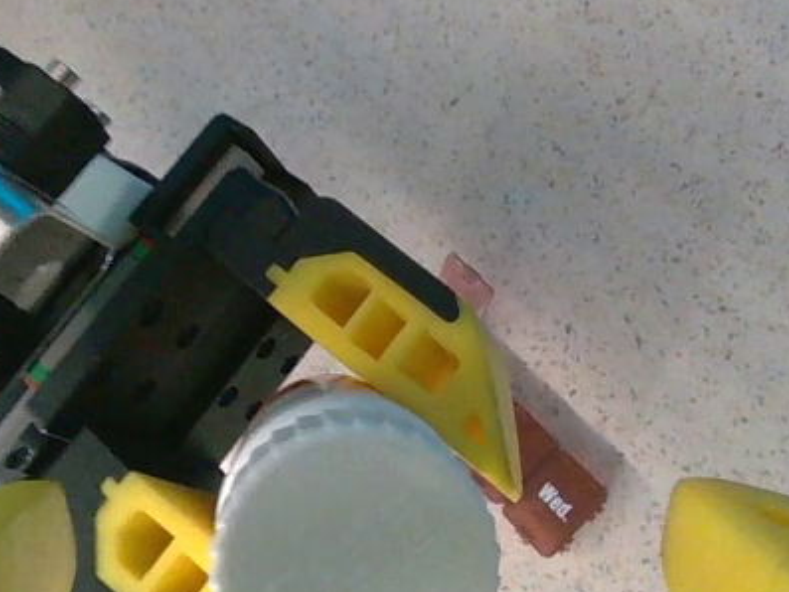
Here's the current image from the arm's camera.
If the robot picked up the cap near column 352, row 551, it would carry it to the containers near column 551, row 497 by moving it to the right in the frame.
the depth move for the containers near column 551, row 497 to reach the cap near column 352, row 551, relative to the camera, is closer
